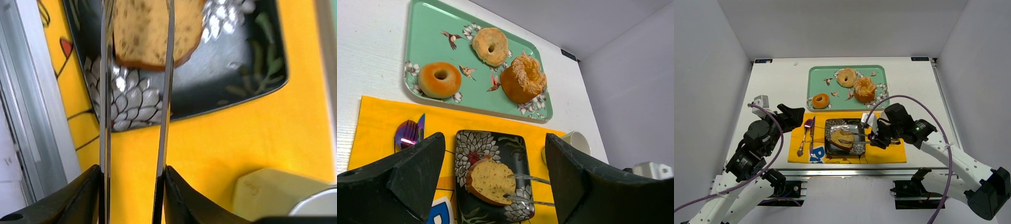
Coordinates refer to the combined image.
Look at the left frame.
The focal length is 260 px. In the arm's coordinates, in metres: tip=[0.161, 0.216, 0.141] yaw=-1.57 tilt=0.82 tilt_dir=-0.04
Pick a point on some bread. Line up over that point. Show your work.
Bread: pixel (149, 26)
Spot straight below the gripper: (131, 149)
Gap right in the picture ≈ 0.015 m
Gap up in the picture ≈ 0.117 m
Picture right, in the arm's axes = (cos(yaw), sin(yaw)) = (cos(-1.57), sin(-1.57)) = (0.001, -1.000)
Picture up, in the arm's axes = (-sin(yaw), cos(yaw)) = (1.000, 0.001)
Move = gap right × picture right + gap up × picture up = 0.015 × (0.001, -1.000) + 0.117 × (1.000, 0.001) = (0.117, -0.015) m
Goal = tip + move = (0.161, 0.216) + (0.117, -0.015) = (0.278, 0.201) m
Distance to move = √(0.117² + (-0.015)²) = 0.118 m
Lined up before the move (within 0.02 m)? 0.118 ≥ 0.02, so no
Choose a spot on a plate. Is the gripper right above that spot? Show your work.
Plate: pixel (242, 66)
Spot straight below the gripper: (131, 149)
Gap right in the picture ≈ 0.109 m
Gap up in the picture ≈ 0.086 m
Picture right, in the arm's axes = (cos(yaw), sin(yaw)) = (cos(-1.57), sin(-1.57)) = (0.001, -1.000)
Picture up, in the arm's axes = (-sin(yaw), cos(yaw)) = (1.000, 0.001)
Move = gap right × picture right + gap up × picture up = 0.109 × (0.001, -1.000) + 0.086 × (1.000, 0.001) = (0.086, -0.109) m
Goal = tip + move = (0.161, 0.216) + (0.086, -0.109) = (0.247, 0.107) m
Distance to move = √(0.086² + (-0.109)²) = 0.139 m
Lined up (within 0.02 m)? 0.139 ≥ 0.02, so no
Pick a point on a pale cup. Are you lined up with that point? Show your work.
Pale cup: pixel (275, 188)
Spot straight below the gripper: (131, 149)
Gap right in the picture ≈ 0.117 m
Gap up in the picture ≈ -0.023 m
Picture right, in the arm's axes = (cos(yaw), sin(yaw)) = (cos(-1.57), sin(-1.57)) = (0.001, -1.000)
Picture up, in the arm's axes = (-sin(yaw), cos(yaw)) = (1.000, 0.001)
Move = gap right × picture right + gap up × picture up = 0.117 × (0.001, -1.000) + (-0.023) × (1.000, 0.001) = (-0.023, -0.117) m
Goal = tip + move = (0.161, 0.216) + (-0.023, -0.117) = (0.138, 0.099) m
Distance to move = √((-0.023)² + (-0.117)²) = 0.119 m
Lined up (within 0.02 m)? 0.119 ≥ 0.02, so no
